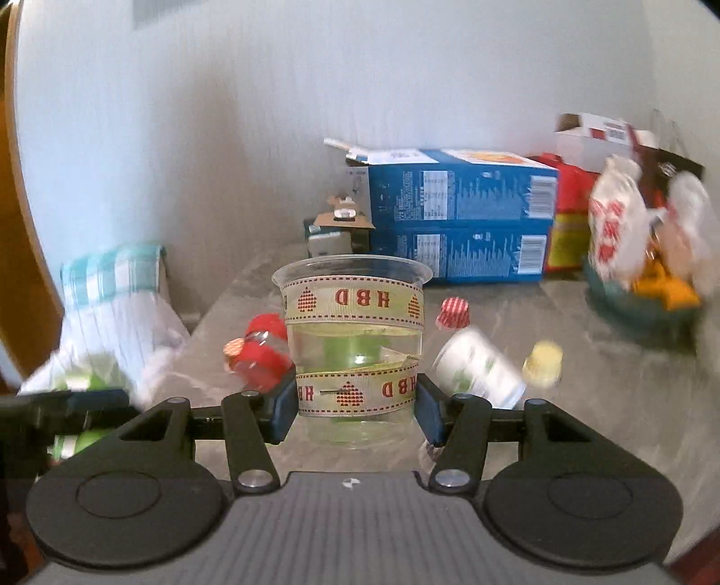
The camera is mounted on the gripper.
[request] Depth to the spot at pixel <364, 295>, please. (Unit: inches) A rough figure will do. Answer in a sentence.
[reply] The depth is 5 inches.
[request] how much further is the spot at pixel <385, 69> than the spot at pixel <596, 481> from the cam
(Unit: inches) A rough figure will do. Answer in a sentence.
[reply] It's 22 inches deeper.
[request] The spot at pixel <410, 82> — depth? (Unit: inches) A rough figure will do. Tell me briefly.
[reply] Approximately 24 inches.
[request] Compare the depth of the spot at pixel <326, 401> and the spot at pixel <354, 56>. Which is farther? Tell me briefly.
[reply] Farther: the spot at pixel <354, 56>
[request] What is the distance between the camera and the spot at pixel <263, 245>? (Unit: inches) A rough figure will do. Tell me briefly.
[reply] 31 inches.
